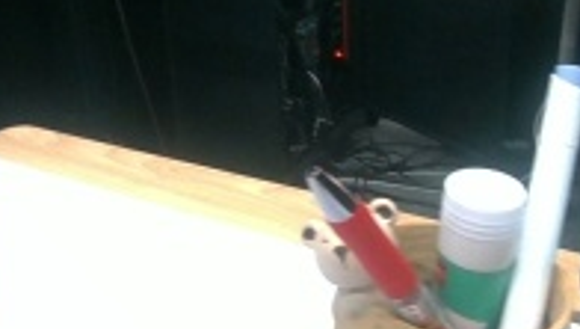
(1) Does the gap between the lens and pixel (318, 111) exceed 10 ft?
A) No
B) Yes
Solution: A) No
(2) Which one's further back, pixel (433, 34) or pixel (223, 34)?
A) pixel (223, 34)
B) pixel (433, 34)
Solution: B) pixel (433, 34)
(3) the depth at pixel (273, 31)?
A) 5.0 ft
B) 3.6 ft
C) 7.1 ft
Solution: A) 5.0 ft
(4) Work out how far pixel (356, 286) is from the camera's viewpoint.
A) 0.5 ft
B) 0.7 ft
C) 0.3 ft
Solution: B) 0.7 ft
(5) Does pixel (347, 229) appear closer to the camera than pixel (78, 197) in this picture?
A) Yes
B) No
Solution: A) Yes
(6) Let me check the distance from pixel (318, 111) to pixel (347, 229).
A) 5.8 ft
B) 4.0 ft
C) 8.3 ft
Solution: A) 5.8 ft
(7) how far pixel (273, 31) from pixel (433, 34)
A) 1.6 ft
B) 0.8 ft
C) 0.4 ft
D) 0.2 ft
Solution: A) 1.6 ft
